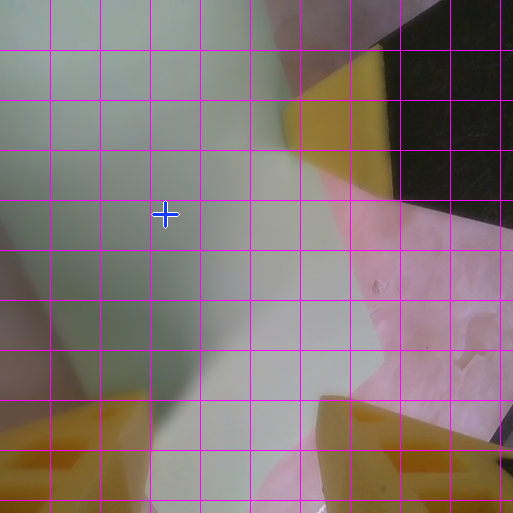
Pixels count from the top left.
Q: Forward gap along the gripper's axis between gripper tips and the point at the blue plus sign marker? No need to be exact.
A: Approximately 3 cm.
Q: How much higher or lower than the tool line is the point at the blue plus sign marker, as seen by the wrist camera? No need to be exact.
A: You need 4 cm up.
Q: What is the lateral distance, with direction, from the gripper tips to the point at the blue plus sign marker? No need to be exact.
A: Roughly 2 cm left for the point at the blue plus sign marker.
